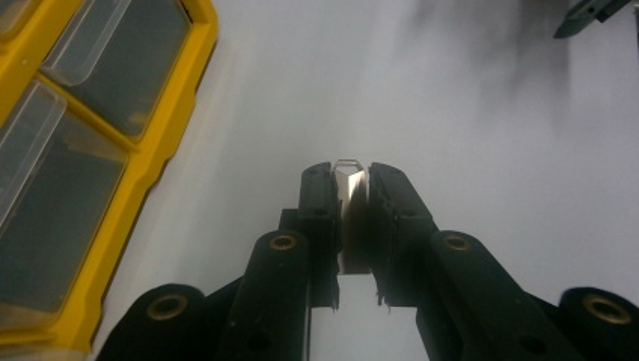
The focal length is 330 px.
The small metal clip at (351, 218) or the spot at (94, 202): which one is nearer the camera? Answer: small metal clip at (351, 218)
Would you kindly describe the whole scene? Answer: The view looks along a black gripper whose jaws are closed around a small, shiny metallic piece, over a plain pale grey surface. On the left is part of a yellow-framed case or organiser with clear and dark compartments. Part of a dark, pointed object is visible in the top right corner, with soft shadows nearby.
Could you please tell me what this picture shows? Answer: A black two-jawed gripper is holding a small, shiny metallic object above a pale grey surface, with part of a yellow-framed case to the left.
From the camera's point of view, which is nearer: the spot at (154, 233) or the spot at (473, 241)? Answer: spot at (473, 241)
